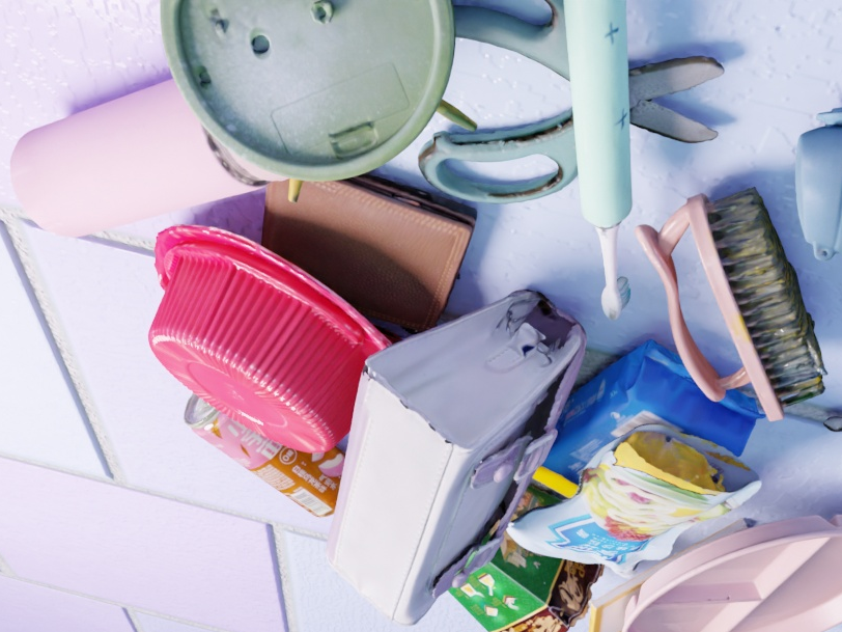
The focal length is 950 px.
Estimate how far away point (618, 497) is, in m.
0.630
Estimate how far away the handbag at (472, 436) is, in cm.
61.0
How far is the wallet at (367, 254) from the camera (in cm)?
56.7
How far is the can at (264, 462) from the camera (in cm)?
76.7
